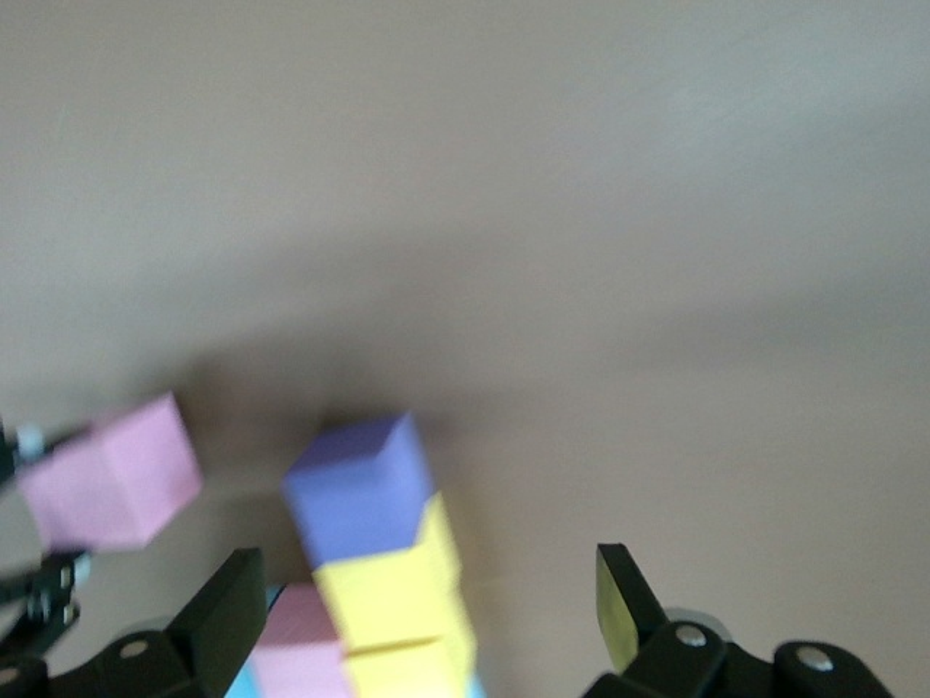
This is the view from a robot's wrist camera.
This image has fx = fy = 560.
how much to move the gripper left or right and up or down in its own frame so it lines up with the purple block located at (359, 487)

1.9 inches to the left and 1.3 inches down.

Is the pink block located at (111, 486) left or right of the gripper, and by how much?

7.4 inches to the left.

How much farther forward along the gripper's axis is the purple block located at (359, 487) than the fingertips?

5.7 inches.

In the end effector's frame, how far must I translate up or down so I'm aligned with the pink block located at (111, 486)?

1.3 inches down.

